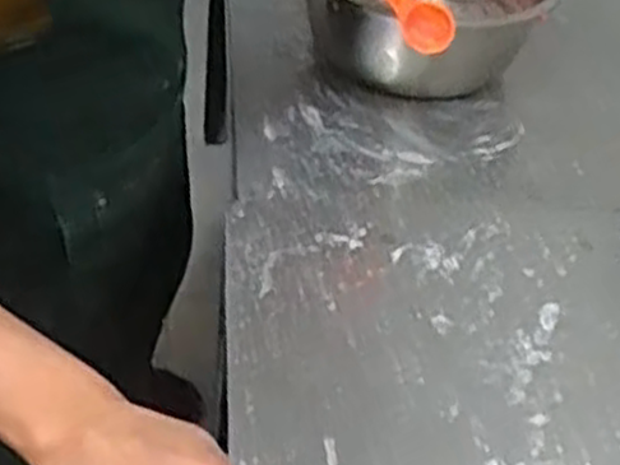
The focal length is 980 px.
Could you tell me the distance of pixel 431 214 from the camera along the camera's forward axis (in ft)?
2.809

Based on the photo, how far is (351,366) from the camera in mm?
724

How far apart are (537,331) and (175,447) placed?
39.3 centimetres

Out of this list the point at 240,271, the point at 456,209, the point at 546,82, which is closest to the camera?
the point at 240,271

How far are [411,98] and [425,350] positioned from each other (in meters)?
0.347

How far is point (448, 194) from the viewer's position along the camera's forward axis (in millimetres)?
881

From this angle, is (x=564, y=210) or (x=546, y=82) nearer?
(x=564, y=210)

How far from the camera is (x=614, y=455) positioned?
701mm

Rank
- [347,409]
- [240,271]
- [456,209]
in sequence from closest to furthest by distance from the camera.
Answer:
[347,409], [240,271], [456,209]

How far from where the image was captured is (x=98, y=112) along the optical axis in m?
0.722

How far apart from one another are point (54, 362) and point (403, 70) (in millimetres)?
585

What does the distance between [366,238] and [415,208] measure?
62 millimetres

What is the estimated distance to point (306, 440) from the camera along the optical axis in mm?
671

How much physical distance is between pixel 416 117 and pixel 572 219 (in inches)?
7.60

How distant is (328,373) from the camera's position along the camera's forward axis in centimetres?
71.5

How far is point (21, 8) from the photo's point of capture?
65.7 centimetres

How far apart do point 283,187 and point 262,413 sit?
0.812 ft

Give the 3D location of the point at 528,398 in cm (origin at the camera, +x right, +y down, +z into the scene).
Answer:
(16.0, 12.1, 73.0)

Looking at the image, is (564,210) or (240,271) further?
(564,210)

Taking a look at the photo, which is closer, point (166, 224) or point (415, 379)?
point (415, 379)

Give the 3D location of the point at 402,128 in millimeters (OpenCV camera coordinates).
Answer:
(91, -103, 963)

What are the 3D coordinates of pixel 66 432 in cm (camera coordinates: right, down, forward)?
(-11.8, 9.7, 48.4)

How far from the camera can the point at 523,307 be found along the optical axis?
792 mm
